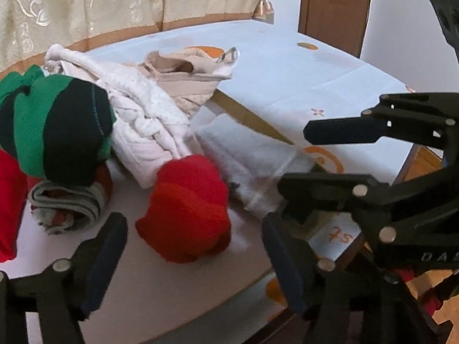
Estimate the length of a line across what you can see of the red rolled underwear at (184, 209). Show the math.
True size ≈ 5.6 cm
Edges: (135, 222), (228, 199)
Size in pixels = sqrt((228 - 135)^2 + (222 - 199)^2) = 96 px
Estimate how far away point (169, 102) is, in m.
0.187
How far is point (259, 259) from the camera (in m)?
0.145
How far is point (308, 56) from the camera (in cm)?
42.2
